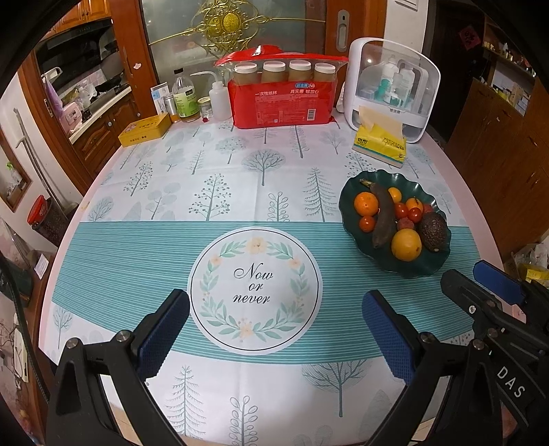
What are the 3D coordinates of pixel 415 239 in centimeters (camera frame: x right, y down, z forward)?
(21.8, 1.1, 27.2)

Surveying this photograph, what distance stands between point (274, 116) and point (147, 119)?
0.456 metres

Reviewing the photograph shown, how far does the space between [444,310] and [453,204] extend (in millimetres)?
282

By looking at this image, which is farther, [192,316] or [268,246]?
[268,246]

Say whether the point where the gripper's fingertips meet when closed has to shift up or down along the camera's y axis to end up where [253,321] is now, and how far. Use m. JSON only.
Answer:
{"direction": "down", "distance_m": 0.087}

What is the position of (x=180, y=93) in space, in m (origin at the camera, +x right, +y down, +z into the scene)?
(-0.289, -0.436, 0.509)

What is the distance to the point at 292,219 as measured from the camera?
1.189ft

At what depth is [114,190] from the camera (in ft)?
1.420

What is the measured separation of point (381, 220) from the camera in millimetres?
314

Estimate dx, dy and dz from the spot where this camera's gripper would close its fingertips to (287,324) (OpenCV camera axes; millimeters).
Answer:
(20, 89, 136)

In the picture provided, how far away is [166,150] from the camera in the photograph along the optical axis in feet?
1.671

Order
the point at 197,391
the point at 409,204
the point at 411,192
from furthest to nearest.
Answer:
the point at 411,192 > the point at 409,204 > the point at 197,391

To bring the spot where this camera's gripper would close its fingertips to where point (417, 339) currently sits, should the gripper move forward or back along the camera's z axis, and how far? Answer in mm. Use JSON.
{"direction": "back", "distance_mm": 70}

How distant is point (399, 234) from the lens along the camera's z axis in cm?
28.9

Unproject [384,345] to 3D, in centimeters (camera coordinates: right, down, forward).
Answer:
(5.0, 5.1, 7.6)

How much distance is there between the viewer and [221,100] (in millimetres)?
523

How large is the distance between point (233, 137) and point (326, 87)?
0.915ft

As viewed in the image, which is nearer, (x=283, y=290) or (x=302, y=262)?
(x=283, y=290)

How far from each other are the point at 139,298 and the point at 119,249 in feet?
0.409

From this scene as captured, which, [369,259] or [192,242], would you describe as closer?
[369,259]

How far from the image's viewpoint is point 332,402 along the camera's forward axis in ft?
0.658

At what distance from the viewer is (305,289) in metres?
0.293

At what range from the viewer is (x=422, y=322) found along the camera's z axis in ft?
0.810

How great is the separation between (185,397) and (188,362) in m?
0.056

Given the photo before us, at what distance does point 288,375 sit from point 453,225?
44.5cm

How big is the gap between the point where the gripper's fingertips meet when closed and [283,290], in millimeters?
171

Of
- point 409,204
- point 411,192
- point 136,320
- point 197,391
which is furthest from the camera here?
point 411,192
